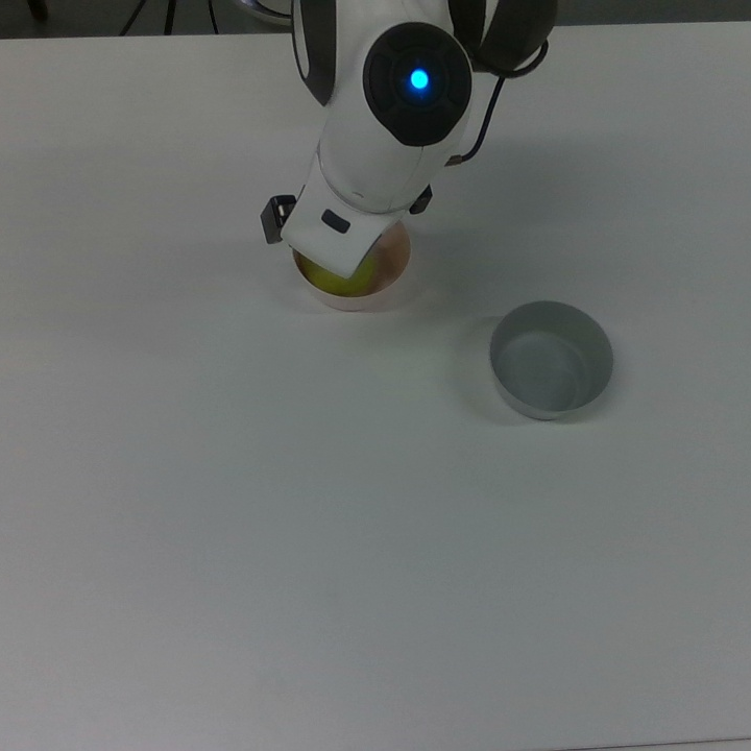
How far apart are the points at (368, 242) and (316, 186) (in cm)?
5.6
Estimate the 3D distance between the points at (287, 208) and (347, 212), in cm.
11.6
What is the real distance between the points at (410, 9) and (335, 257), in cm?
19.0
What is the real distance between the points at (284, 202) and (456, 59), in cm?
26.2
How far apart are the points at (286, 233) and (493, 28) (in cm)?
20.5
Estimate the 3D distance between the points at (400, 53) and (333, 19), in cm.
6.8
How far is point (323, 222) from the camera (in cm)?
69.1
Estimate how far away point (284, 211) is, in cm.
78.7
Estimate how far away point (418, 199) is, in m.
0.815
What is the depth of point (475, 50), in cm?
63.5
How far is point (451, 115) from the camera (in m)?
0.567
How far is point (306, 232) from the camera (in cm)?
69.1
